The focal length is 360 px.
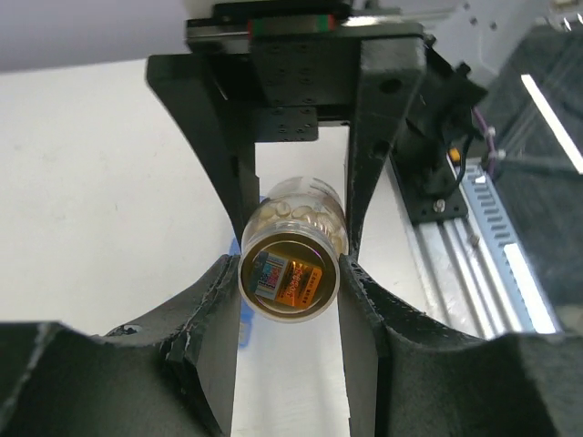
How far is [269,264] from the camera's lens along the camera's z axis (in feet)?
0.449

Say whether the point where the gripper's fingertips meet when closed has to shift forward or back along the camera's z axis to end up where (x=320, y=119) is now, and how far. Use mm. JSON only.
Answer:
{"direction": "forward", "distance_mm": 48}

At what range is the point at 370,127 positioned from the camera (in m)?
0.144

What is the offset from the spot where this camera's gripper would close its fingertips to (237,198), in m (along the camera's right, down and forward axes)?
(-0.027, -0.029, 0.026)

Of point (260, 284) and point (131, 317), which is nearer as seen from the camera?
point (260, 284)

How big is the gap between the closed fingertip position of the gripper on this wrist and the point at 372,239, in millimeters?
280

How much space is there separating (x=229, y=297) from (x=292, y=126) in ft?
0.397

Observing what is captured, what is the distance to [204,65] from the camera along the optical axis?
0.131m

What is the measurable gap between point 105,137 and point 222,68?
0.421 metres

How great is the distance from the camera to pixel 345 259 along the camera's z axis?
0.465 ft

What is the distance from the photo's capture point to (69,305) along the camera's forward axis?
15.05 inches

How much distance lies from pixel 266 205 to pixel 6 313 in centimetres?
38.0

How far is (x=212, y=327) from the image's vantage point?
0.076 m

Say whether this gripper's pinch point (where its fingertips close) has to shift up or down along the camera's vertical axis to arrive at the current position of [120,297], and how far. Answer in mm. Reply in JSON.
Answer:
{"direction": "down", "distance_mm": 64}

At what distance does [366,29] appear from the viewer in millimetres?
121

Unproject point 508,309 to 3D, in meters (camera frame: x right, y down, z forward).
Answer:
(0.229, 0.093, 0.373)

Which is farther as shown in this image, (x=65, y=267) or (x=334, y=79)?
(x=65, y=267)

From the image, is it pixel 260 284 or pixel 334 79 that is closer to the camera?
pixel 260 284

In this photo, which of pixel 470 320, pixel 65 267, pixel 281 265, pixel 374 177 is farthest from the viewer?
pixel 65 267

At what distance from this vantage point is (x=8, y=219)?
1.429ft

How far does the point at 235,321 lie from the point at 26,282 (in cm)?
42.7

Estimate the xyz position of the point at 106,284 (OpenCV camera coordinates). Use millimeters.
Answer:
(-206, 69, 393)

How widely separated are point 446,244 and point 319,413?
0.760 feet

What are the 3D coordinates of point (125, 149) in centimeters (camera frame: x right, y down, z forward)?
(-22.7, -9.9, 48.5)

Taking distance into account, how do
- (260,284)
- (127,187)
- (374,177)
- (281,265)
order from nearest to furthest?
1. (260,284)
2. (281,265)
3. (374,177)
4. (127,187)

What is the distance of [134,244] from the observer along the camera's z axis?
1.364 ft

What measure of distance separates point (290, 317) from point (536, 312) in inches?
13.82
